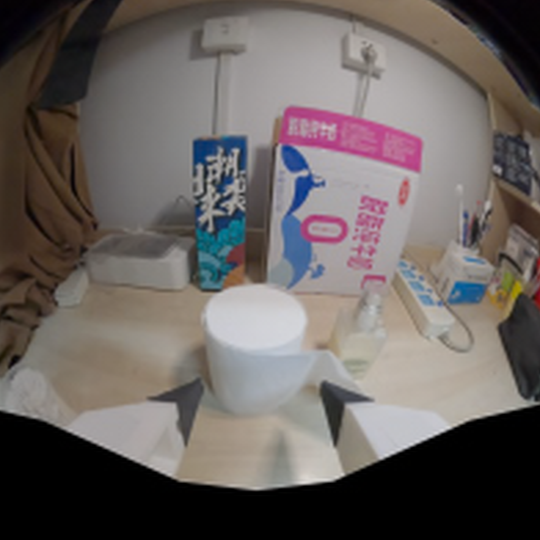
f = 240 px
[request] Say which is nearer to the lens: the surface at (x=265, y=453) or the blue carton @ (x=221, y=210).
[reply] surface at (x=265, y=453)
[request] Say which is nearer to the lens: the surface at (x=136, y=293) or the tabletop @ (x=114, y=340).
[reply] tabletop @ (x=114, y=340)
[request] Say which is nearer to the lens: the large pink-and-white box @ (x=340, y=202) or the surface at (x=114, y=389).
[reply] surface at (x=114, y=389)
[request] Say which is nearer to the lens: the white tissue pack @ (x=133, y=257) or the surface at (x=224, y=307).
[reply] surface at (x=224, y=307)
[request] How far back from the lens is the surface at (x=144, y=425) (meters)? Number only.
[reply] 0.07
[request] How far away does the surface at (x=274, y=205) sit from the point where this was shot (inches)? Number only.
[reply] 12
